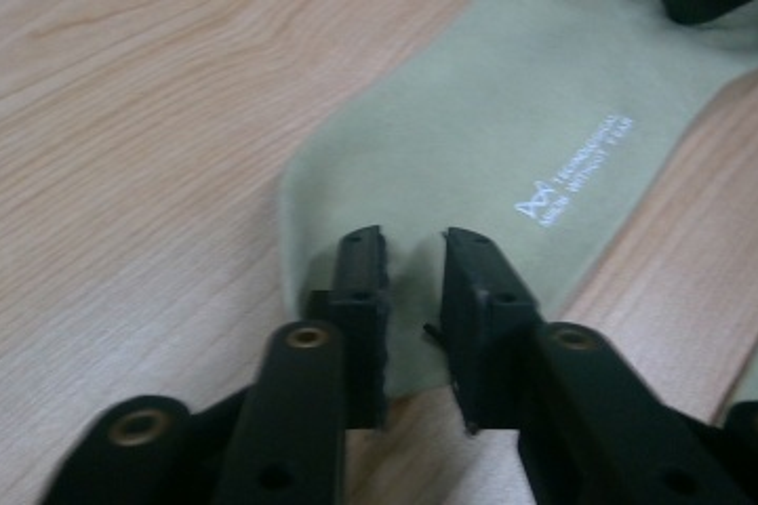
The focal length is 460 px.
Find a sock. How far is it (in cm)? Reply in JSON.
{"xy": [514, 137], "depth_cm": 11.7}
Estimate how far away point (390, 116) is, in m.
0.118
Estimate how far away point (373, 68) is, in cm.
13.8
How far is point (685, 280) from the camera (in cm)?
11.9
